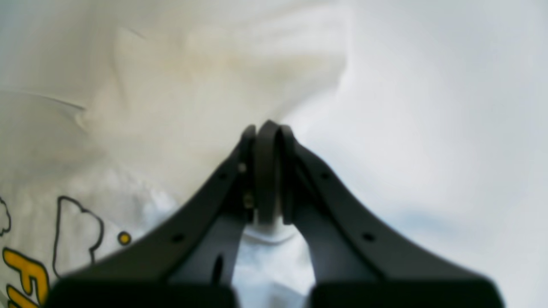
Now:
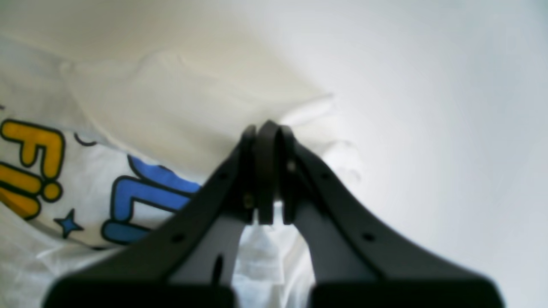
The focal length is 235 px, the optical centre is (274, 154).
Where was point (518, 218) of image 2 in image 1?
out of view
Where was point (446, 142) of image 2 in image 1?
[536, 270]
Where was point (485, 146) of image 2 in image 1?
out of view
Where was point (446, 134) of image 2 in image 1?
[534, 256]
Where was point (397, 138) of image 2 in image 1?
hidden
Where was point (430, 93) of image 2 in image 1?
[499, 191]
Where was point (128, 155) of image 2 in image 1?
hidden
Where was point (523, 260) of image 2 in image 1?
out of view
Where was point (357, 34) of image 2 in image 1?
[368, 112]
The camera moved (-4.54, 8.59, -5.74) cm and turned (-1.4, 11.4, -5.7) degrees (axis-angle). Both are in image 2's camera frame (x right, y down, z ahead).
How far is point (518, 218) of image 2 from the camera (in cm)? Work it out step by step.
Same point in image 1: out of view, so can't triangulate
Depth ≈ 21.0 cm
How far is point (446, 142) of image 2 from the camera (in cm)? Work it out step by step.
Same point in image 1: (536, 270)
Lens distortion: too large to triangulate
Depth ≈ 21.4 cm
